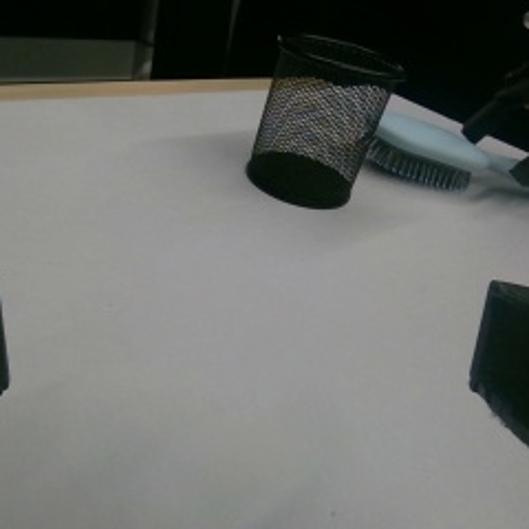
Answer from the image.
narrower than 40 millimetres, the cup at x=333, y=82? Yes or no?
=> No
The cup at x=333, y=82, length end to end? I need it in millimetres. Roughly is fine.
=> 125 millimetres
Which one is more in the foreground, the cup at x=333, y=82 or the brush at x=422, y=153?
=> The cup
